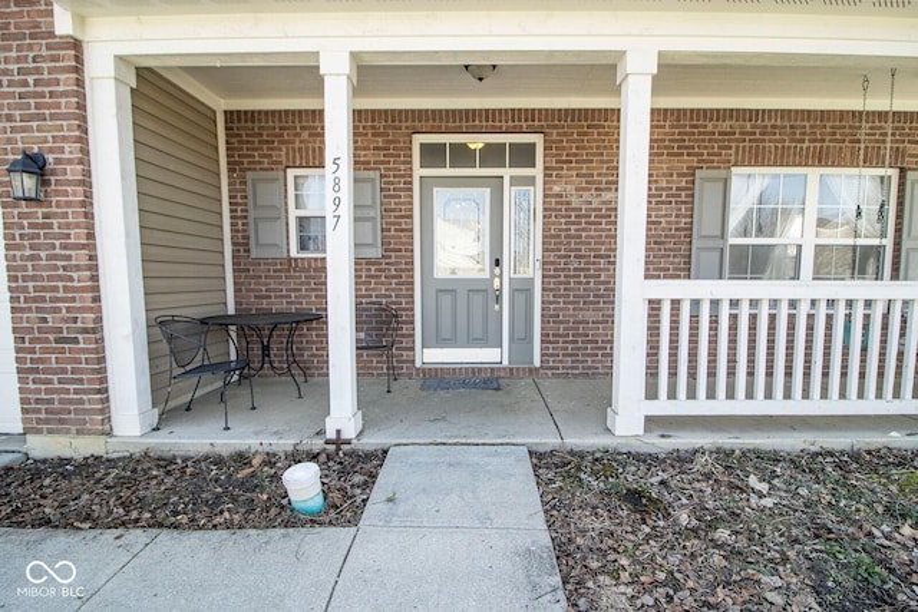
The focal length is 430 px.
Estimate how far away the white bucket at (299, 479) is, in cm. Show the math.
Opposite edges: (302, 462), (302, 501)
True size ≈ 20.4 cm
Apparent size = 501 - 462 = 39 px
Depth = focal length × true size / apparent size = 430 × 20.4 / 39 = 224.9 cm
